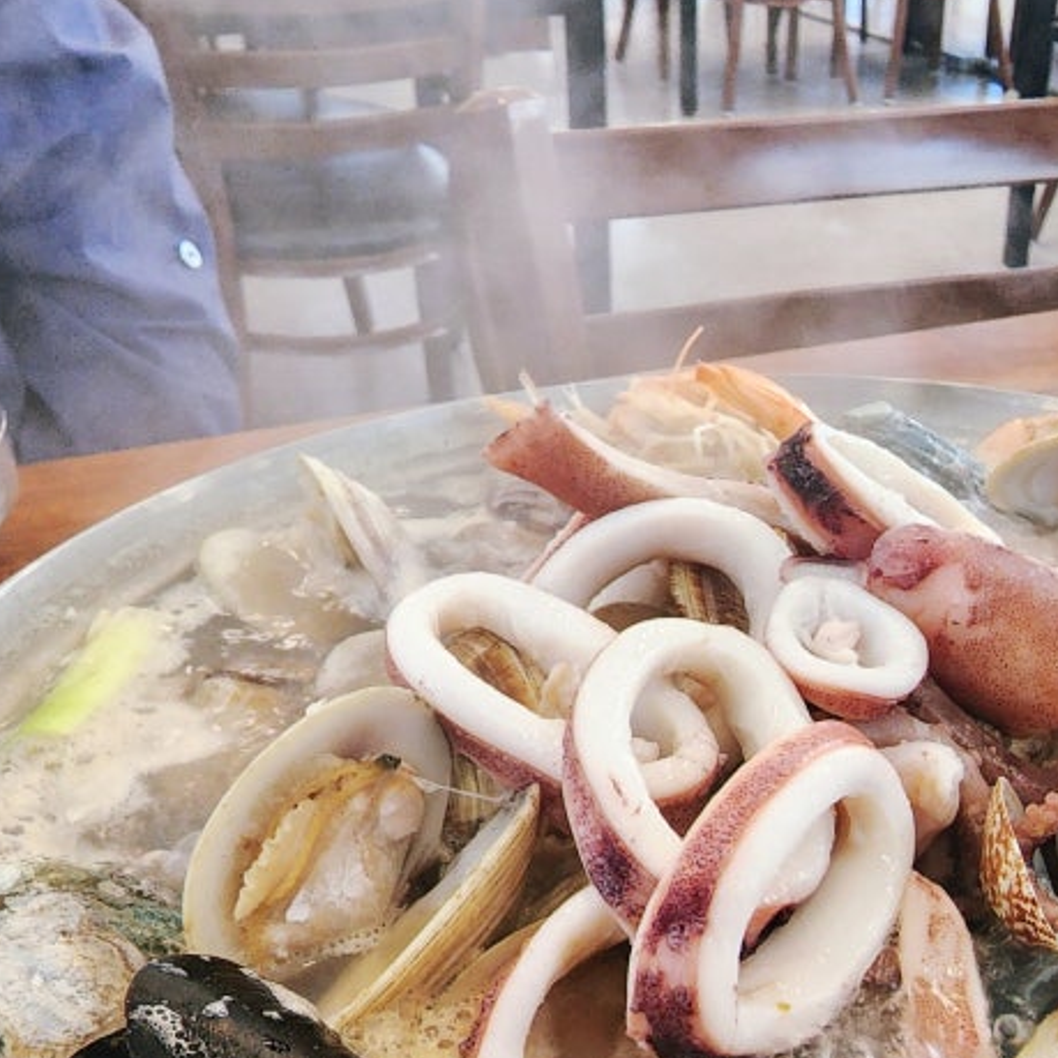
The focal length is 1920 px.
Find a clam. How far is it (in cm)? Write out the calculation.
Position in the image: (321, 835)
Endpoints: (222, 955), (427, 708)
Apparent size = √((427 - 222)² + (955 - 708)²) = 321 px
Actual size ≈ 7.9 cm
Depth = focal length × actual size / apparent size = 1920 × 7.9 / 321 = 47.3 cm
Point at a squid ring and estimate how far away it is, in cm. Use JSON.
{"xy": [745, 877], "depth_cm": 42.1}
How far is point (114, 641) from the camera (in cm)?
53.8
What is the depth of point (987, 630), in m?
0.486
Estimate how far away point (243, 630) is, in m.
0.559
